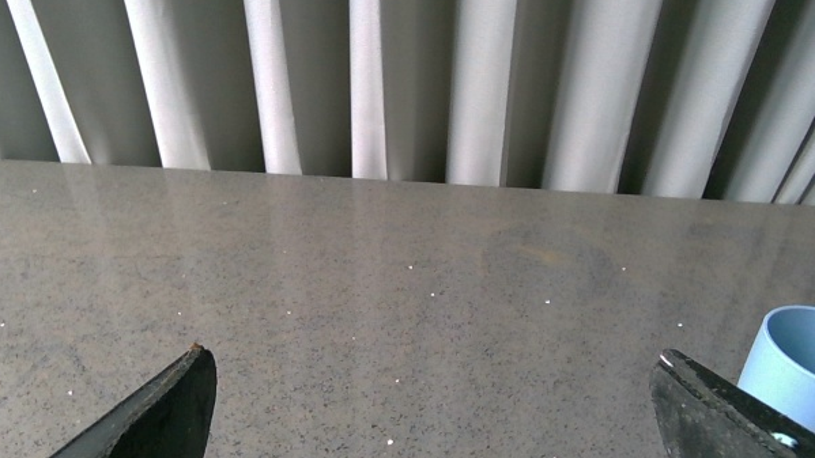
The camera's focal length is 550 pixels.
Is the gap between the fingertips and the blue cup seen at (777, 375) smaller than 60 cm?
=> Yes.
